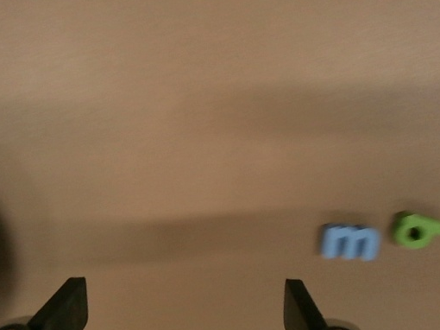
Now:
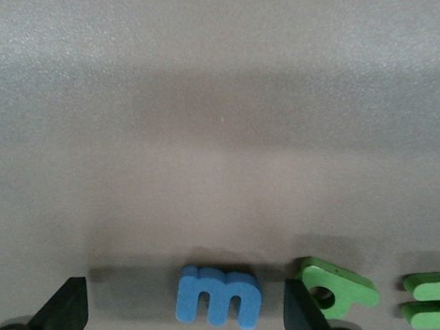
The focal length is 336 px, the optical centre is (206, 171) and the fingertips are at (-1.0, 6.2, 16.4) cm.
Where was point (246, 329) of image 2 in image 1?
[369, 260]
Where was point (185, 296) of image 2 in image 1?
[330, 240]
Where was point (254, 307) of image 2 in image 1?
[376, 245]
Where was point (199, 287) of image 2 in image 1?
[341, 234]
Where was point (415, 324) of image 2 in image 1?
out of view
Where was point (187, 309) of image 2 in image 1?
[331, 249]
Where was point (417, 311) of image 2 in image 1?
out of view
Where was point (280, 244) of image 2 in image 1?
[385, 204]
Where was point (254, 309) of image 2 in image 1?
[375, 246]
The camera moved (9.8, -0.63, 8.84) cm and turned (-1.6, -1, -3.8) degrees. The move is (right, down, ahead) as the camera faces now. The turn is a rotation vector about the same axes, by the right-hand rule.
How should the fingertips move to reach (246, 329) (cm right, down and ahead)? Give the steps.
In image 1: (369, 260)
Lens distortion: small
Corrected for the turn = (369, 260) rotated by (1.6, 1, 3.8) degrees = (369, 262)
Shift in x = 369 − 246 = 123 px
Pixels from centre = 369 − 206 = 163 px
Depth = (focal length × move right − pixels from centre × move ahead) ÷ shift = (336 × 9.8 − 163 × 8.84) ÷ 123 = (3292.8 − 1440.92) ÷ 123 = 1851.88 ÷ 123 = 15.1 cm
Right of the camera = (x − centre x) × depth ÷ focal length = (246 − 206) × 15.1 ÷ 336 = 1.8 cm
Down from the camera = (y − centre y) × depth ÷ focal length = (329 − 171) × 15.1 ÷ 336 = 7.1 cm
From the fingertips = (right, down, depth) − fingertips = (1.8, 7.1, 15.1) − (-1.0, 6.2, 16.4) = (2.8, 0.9, -1.3) cm
Would closing now pinch that exact spot? maybe
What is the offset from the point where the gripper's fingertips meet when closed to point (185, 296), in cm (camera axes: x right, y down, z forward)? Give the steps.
In image 1: (330, 240)
Lens distortion: small
Corrected for the turn = (330, 240) rotated by (1.6, 1, 3.8) degrees = (331, 239)
Shift in x = 331 − 185 = 146 px
Pixels from centre = 331 − 206 = 125 px
Depth = (focal length × move right − pixels from centre × move ahead) ÷ shift = (336 × 9.8 − 125 × 8.84) ÷ 146 = (3292.8 − 1105) ÷ 146 = 2187.8 ÷ 146 = 15.0 cm
Right of the camera = (x − centre x) × depth ÷ focal length = (185 − 206) × 15.0 ÷ 336 = -0.9 cm
Down from the camera = (y − centre y) × depth ÷ focal length = (296 − 171) × 15.0 ÷ 336 = 5.6 cm
From the fingertips = (right, down, depth) − fingertips = (-0.9, 5.6, 15.0) − (-1.0, 6.2, 16.4) = (0.1, -0.6, -1.4) cm
Would closing now pinch that exact spot? yes
